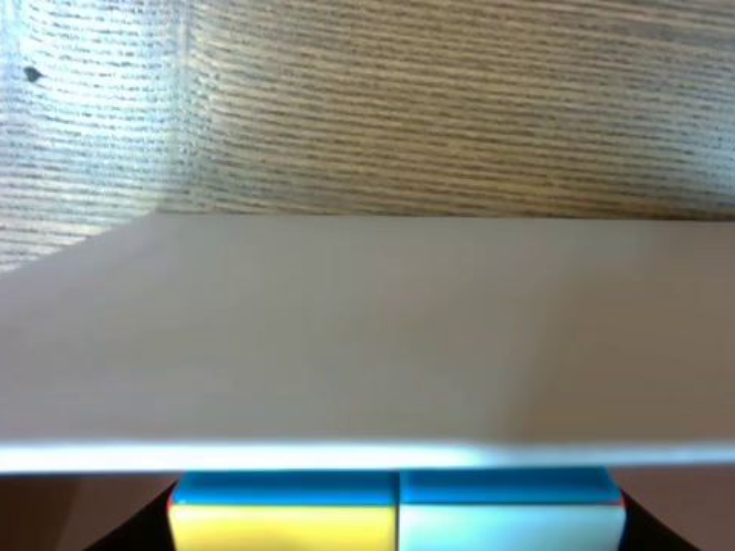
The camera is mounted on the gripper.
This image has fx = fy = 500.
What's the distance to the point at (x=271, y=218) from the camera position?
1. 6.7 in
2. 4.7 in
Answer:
2.
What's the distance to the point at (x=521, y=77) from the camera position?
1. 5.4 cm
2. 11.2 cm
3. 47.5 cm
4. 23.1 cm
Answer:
2.
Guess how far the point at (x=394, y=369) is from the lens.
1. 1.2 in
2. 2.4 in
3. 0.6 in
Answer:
2.
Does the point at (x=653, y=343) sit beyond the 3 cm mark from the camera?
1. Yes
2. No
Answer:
1.
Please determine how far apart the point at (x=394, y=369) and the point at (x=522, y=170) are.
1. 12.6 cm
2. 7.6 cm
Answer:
2.
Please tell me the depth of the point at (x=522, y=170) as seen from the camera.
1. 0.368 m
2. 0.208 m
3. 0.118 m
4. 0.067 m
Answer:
3.
